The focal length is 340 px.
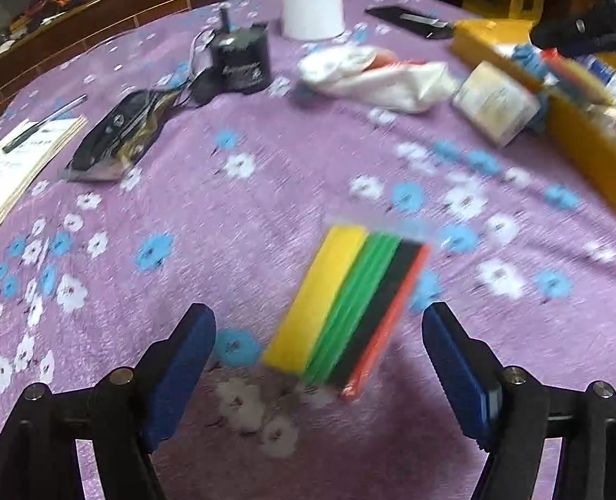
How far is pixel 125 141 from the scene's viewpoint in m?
0.24

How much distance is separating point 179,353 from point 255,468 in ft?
0.24

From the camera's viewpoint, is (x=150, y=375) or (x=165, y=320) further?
(x=165, y=320)

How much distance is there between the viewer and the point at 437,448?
11.7 cm

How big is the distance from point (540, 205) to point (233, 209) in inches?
8.04

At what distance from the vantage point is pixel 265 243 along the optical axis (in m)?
0.19

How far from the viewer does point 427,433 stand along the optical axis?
12.2 cm

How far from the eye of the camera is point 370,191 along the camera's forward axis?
0.21 metres

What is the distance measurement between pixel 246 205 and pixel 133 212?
8.6cm

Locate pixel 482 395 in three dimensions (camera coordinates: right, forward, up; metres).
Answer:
(0.041, 0.068, -0.036)

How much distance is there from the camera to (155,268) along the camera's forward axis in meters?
0.19

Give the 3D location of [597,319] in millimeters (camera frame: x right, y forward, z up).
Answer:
(162, 134, -45)

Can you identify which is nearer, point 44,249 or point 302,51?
point 44,249

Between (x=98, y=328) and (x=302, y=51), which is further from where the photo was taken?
(x=302, y=51)

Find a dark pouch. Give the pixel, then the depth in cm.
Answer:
[117, 139], 23.5 cm

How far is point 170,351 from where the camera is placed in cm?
8.6

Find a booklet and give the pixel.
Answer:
(17, 172)

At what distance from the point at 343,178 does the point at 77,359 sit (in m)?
0.20

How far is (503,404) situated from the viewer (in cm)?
6.6
